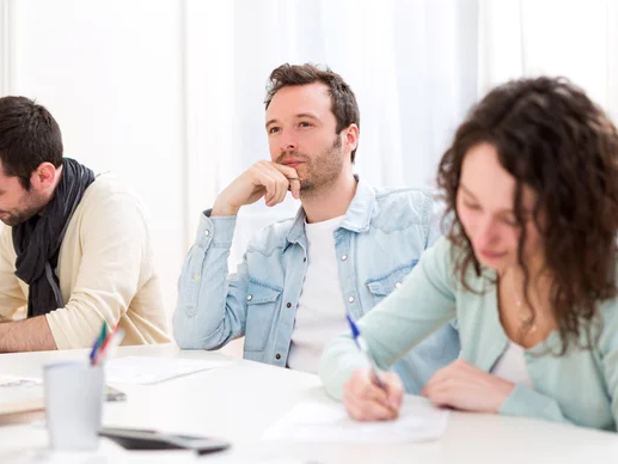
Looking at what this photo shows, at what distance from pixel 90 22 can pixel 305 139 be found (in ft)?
5.79

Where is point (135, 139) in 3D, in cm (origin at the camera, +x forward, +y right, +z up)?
(367, -76, 41)

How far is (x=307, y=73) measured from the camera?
2.25 meters

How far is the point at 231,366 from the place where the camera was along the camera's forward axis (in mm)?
1606

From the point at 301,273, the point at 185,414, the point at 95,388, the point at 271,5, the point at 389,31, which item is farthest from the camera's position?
the point at 271,5

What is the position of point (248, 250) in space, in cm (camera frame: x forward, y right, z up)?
(215, -16, -5)

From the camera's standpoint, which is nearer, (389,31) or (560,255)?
(560,255)

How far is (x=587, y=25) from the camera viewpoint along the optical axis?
2.19 metres

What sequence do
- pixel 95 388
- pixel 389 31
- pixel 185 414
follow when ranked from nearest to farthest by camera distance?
1. pixel 95 388
2. pixel 185 414
3. pixel 389 31

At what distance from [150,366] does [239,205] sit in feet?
1.83

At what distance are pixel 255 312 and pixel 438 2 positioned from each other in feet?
4.01

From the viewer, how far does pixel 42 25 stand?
11.3ft

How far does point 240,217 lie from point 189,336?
5.41 feet

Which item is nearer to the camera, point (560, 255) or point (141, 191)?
point (560, 255)

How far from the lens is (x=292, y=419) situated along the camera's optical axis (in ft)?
3.76

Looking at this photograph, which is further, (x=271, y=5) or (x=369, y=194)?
(x=271, y=5)

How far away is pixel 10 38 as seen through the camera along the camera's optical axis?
11.1ft

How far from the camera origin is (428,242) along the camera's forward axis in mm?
2034

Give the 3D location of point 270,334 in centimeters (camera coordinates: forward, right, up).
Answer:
(206, -9, -25)

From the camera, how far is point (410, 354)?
6.24 ft

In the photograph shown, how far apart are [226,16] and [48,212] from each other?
156cm

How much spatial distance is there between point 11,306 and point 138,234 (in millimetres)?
660

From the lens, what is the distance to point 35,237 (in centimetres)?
241
